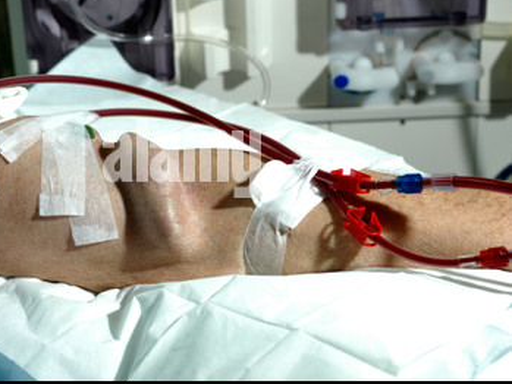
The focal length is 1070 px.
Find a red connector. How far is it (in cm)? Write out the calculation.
Position in the image: (351, 181)
Opposite edges: (332, 175), (368, 181)
Apparent size = √((368 − 332)² + (181 − 175)²) = 36 px
Physical size ≈ 2.8 cm
Distance from the camera = focal length × physical size / apparent size = 1070 × 2.8 / 36 = 83.2 cm
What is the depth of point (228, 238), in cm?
82.4
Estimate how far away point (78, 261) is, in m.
0.831
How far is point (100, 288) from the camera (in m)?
0.839
